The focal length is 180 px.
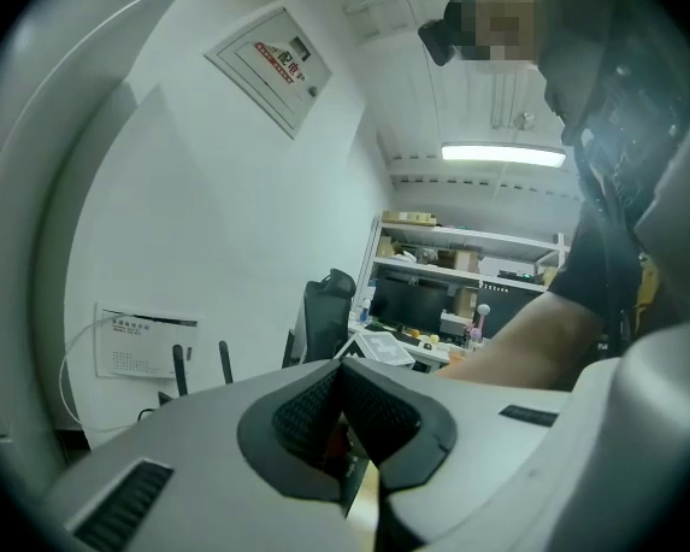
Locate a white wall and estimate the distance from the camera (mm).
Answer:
(199, 199), 423 mm

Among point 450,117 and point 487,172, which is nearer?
point 450,117

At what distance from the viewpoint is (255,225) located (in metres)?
0.617

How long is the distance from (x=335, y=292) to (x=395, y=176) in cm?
235.8

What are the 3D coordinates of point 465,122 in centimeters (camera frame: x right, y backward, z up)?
(126.9, -131.6, 158.1)

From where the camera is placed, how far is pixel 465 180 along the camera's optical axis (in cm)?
218.9

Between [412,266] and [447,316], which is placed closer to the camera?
[447,316]

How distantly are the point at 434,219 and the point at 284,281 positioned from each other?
1616mm

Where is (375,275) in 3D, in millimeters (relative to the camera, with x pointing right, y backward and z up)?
(365, -2185, 6)

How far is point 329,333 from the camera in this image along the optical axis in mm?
1114

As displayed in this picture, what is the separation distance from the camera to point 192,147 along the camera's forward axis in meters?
0.351

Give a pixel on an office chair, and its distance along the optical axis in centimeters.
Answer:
(326, 310), 110.5 centimeters

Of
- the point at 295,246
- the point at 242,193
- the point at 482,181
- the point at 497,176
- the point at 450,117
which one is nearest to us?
the point at 242,193

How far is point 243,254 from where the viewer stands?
60.1 centimetres

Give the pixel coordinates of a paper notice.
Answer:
[145, 341]

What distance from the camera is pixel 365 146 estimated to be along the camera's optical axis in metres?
1.598

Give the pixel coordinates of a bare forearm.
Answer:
[525,341]

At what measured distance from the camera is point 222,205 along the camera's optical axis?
1.603 feet

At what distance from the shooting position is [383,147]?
2011 millimetres

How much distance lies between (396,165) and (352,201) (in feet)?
4.102

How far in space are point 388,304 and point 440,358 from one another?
662 mm
